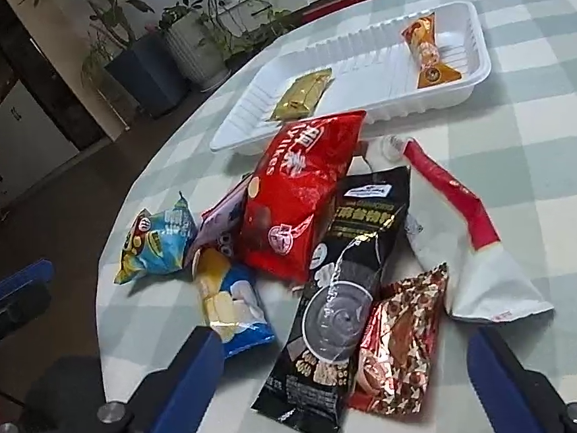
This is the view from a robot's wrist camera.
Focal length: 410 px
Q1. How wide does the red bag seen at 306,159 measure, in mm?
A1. 52

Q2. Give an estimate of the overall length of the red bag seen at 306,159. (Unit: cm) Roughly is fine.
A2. 11

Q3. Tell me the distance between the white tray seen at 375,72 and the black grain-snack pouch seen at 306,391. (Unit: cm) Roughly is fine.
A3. 34

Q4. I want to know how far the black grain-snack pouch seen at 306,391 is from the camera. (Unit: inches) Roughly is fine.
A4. 7

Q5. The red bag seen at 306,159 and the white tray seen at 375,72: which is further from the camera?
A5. white tray

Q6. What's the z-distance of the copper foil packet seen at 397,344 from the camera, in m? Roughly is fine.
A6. 0.18

